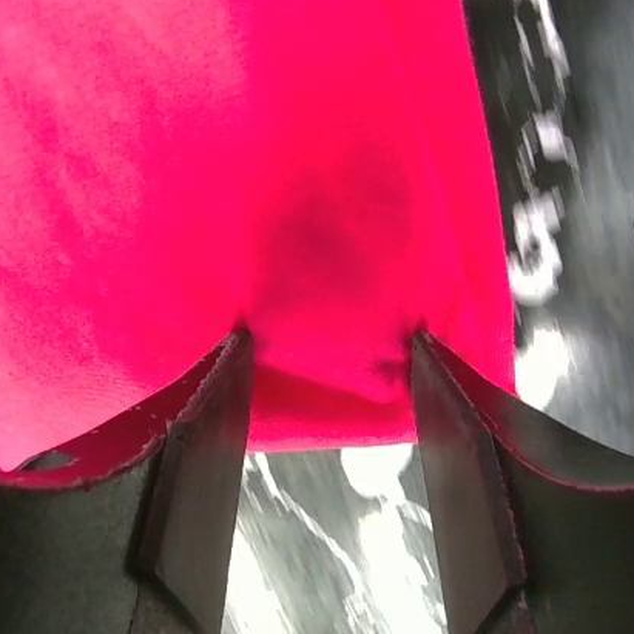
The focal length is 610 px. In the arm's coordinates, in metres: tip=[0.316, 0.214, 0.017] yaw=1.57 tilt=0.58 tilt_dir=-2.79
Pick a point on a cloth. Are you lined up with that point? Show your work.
Cloth: pixel (147, 124)
Where the gripper would land: (329, 349)
Error right in the image ≈ -0.038 m
Error up in the image ≈ 0.054 m
Image right, in the arm's axes = (cos(yaw), sin(yaw)) = (cos(1.57), sin(1.57)) = (0.001, 1.000)
Image up, in the arm's axes = (-sin(yaw), cos(yaw)) = (-1.000, 0.001)
Move = error right × image right + error up × image up = -0.038 × (0.001, 1.000) + 0.054 × (-1.000, 0.001) = (-0.054, -0.038) m
New position = tip + move = (0.316, 0.214) + (-0.054, -0.038) = (0.262, 0.176) m
Distance to move = √((-0.054)² + (-0.038)²) = 0.066 m
Lined up (within 0.02 m)? 0.066 ≥ 0.02, so no
